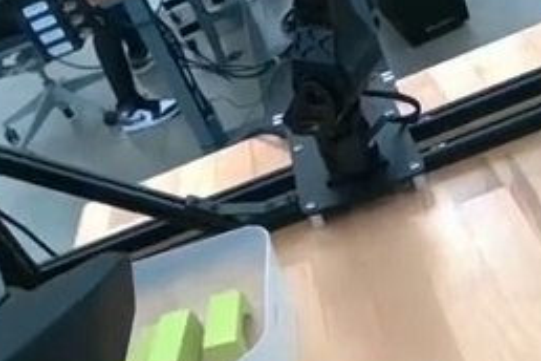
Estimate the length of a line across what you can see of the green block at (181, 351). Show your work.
Physical size ~ 4.2 cm
Edges: (151, 346), (200, 355)
Apparent size = sqrt((200 - 151)**2 + (355 - 346)**2) = 50 px
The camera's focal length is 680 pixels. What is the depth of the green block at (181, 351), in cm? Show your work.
Distance = focal length * physical size / apparent size = 680 * 4.2 / 50 = 57.1 cm
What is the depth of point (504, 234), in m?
0.564
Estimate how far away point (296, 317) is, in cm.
57.3
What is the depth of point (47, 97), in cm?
303.5
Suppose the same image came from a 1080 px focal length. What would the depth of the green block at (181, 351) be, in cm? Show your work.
Distance = focal length * physical size / apparent size = 1080 * 4.2 / 50 = 90.7 cm
